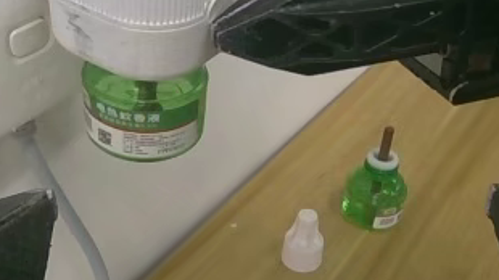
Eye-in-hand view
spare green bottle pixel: (374, 189)
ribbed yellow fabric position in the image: Ribbed yellow fabric not found.
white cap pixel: (305, 243)
